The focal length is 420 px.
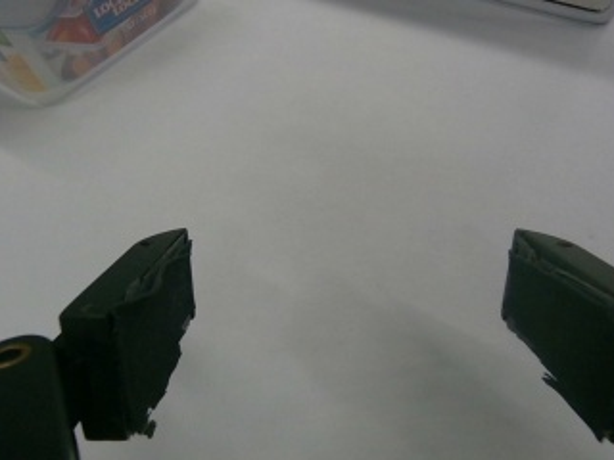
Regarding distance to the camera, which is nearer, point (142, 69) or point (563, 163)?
point (563, 163)

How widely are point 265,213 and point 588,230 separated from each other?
11.4cm

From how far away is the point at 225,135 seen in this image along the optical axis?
180mm

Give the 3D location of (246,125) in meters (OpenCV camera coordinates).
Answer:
(-0.026, -0.046, 0.182)

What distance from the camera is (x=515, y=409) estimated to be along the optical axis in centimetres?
11.6

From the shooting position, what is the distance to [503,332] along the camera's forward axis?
0.13 metres

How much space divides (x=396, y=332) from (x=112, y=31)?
0.19 meters

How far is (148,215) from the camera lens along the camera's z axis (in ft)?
0.53

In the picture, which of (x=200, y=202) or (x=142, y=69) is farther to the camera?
(x=142, y=69)

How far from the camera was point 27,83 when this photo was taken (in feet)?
0.62

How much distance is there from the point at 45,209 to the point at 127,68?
8.7cm

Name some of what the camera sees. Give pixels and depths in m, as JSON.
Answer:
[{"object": "box", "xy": [41, 45], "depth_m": 0.180}]

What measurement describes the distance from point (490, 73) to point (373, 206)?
0.295 ft

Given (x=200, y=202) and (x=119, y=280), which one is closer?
(x=119, y=280)

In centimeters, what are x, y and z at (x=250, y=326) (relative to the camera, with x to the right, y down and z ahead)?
(-1.8, 3.1, 13.6)

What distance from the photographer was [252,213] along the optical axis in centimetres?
15.8

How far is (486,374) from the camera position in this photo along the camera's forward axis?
4.79 inches

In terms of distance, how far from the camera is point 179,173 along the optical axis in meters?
0.17
